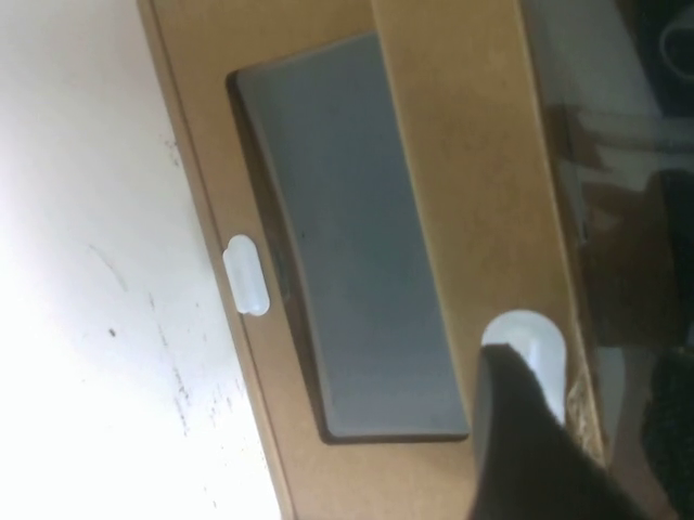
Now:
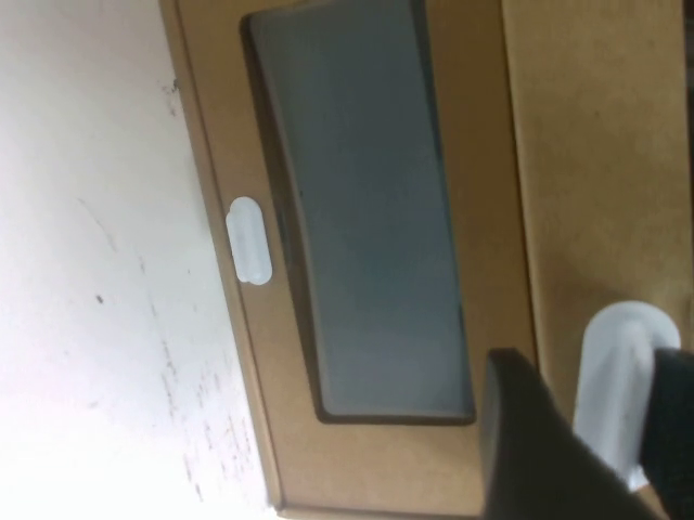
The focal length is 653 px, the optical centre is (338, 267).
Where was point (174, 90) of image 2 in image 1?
[175, 143]
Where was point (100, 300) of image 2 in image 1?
[112, 334]
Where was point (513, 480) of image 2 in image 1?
on the gripper
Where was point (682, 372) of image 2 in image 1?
on the gripper
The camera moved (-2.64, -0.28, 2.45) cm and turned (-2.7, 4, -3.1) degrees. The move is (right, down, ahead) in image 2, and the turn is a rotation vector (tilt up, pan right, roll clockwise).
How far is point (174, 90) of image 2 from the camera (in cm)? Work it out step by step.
Same point in image 1: (175, 143)
Lens distortion: small
With the camera's turn undone = (175, 143) rotated by (2.7, -4, 3.1) degrees = (132, 98)
Disparity in x = 132 − 174 = -42 px
Pixels from centre = 132 − 338 = -206 px
Depth = (focal length × move right − pixels from centre × move ahead) / disparity = (653 × (-2.64) − (-206) × 2.45) / (-42) = (-1723.92 − (-504.7)) / (-42) = -1219.22 / (-42) = 29.0 cm
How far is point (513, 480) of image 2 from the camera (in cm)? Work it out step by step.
Same point in image 1: it moves with the camera, so can't triangulate
Depth ≈ 7.3 cm
